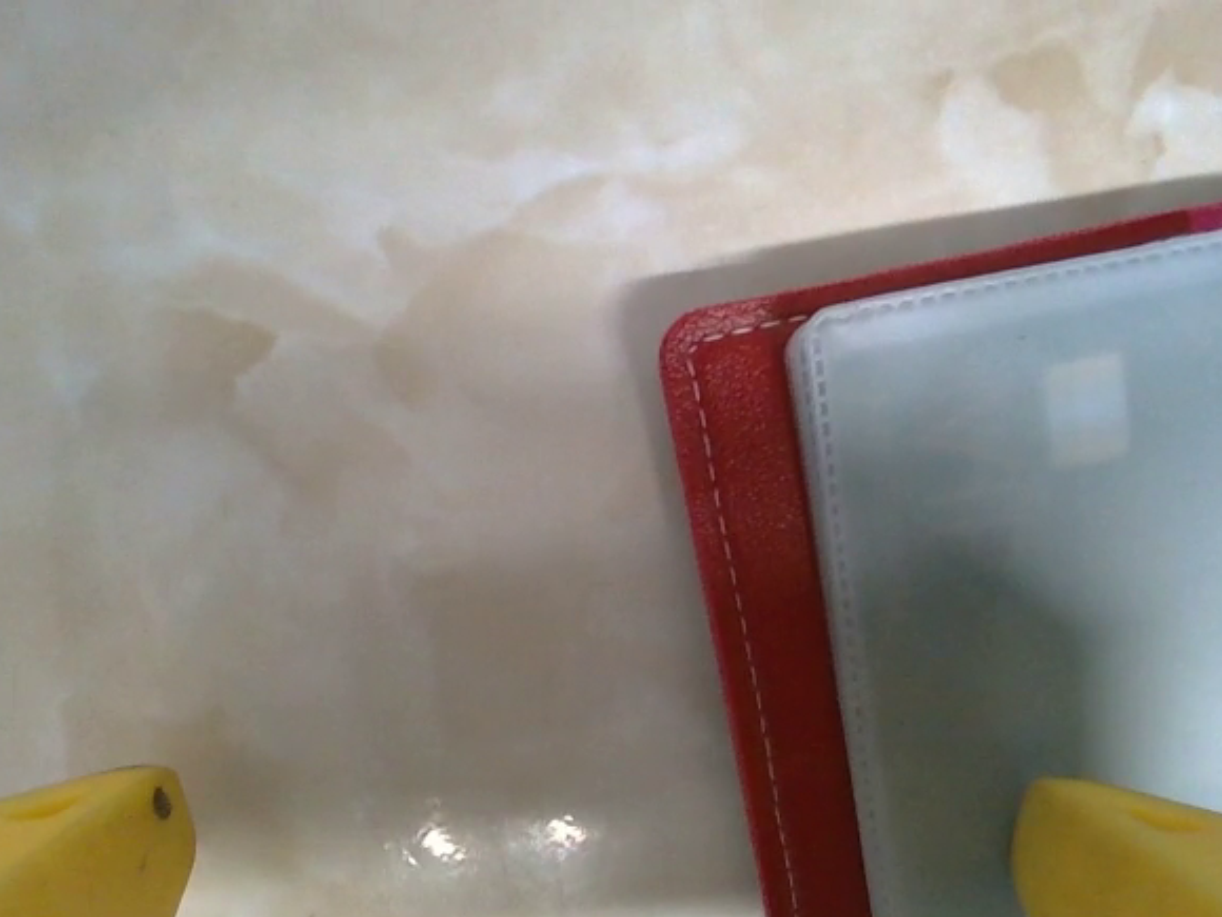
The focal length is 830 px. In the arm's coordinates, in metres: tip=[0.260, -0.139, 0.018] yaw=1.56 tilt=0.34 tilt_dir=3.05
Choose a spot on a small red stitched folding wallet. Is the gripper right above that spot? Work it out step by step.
Small red stitched folding wallet: at (746, 633)
Where the gripper would land: (600, 782)
Offset right in the image ≈ 0.017 m
Offset up in the image ≈ 0.020 m
Image right, in the arm's axes = (cos(yaw), sin(yaw)) = (cos(1.56), sin(1.56)) = (0.011, 1.000)
Image up, in the arm's axes = (-sin(yaw), cos(yaw)) = (-1.000, 0.011)
Move = offset right * image right + offset up * image up = 0.017 * (0.011, 1.000) + 0.020 * (-1.000, 0.011) = (-0.020, 0.017) m
Target = tip + move = (0.260, -0.139) + (-0.020, 0.017) = (0.240, -0.122) m
Length of the move = sqrt((-0.020)^2 + 0.017^2) = 0.026 m
Lined up (within 0.02 m)? 0.026 >= 0.02, so no
